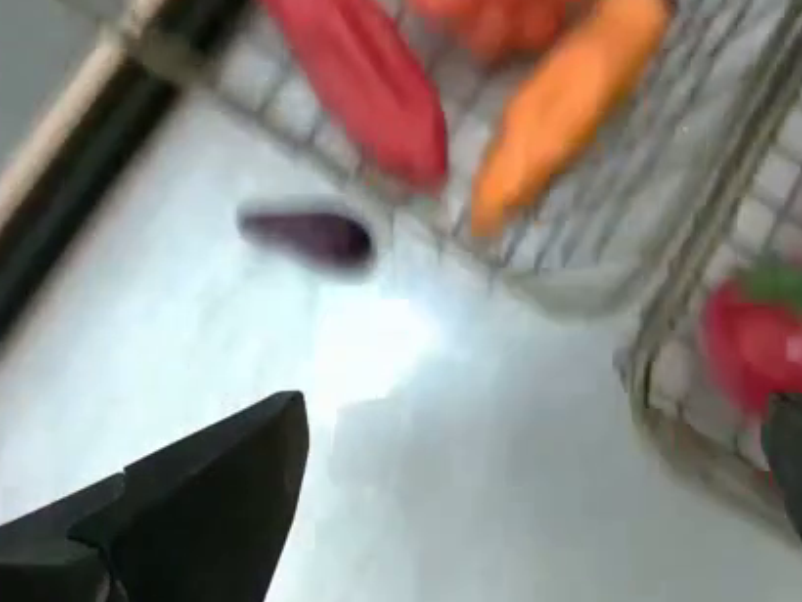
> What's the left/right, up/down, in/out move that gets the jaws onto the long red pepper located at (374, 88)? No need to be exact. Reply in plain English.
I can touch the long red pepper located at (374, 88) with my fingertips by moving 52 mm left, 54 mm up and 173 mm forward.
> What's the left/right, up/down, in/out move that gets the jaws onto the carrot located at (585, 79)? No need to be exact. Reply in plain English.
I can touch the carrot located at (585, 79) with my fingertips by moving 33 mm right, 57 mm up and 179 mm forward.
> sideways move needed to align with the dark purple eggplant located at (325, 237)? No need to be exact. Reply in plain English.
The arm's lateral step to align the jaws with the dark purple eggplant located at (325, 237) is 73 mm left.
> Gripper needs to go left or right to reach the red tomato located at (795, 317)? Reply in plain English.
Compared with the jaws, the red tomato located at (795, 317) is off to the right.
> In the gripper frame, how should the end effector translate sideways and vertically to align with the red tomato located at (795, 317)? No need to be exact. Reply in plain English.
The sideways and vertical offset from the gripper's axis to the red tomato located at (795, 317) is 101 mm right and 22 mm down.
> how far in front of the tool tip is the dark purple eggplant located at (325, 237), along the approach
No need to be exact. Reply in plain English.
Counting only the direction the gripper points, the dark purple eggplant located at (325, 237) is ahead of the jaw tips by 159 mm.
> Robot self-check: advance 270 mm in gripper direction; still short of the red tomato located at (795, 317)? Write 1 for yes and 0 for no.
0
